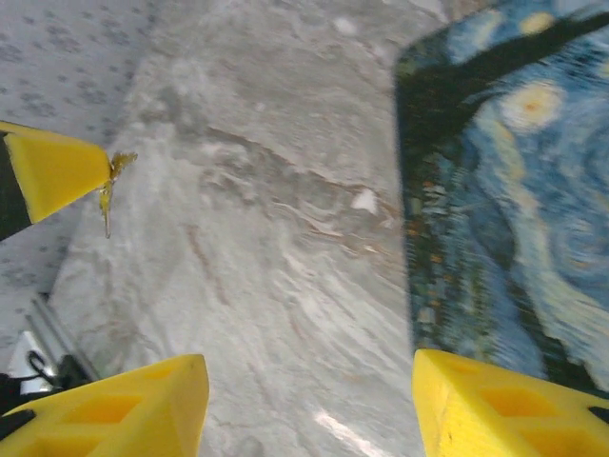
**Is it the case that point (167, 94) is closer to the camera than point (546, 375)?**
No

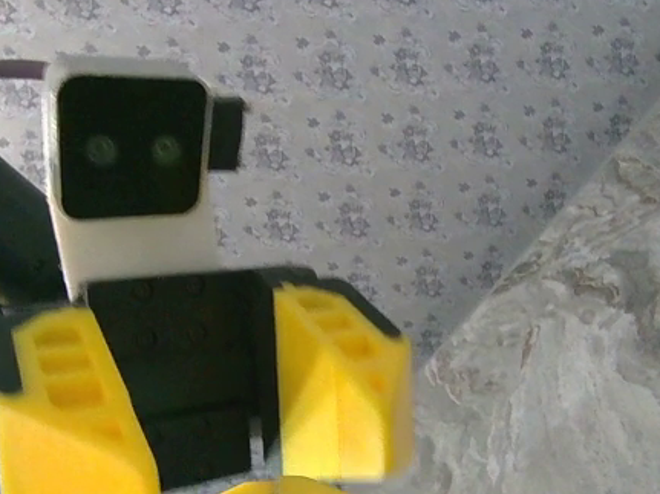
**Is it the case that point (429, 321) is closer to the camera than point (83, 39)?**
No

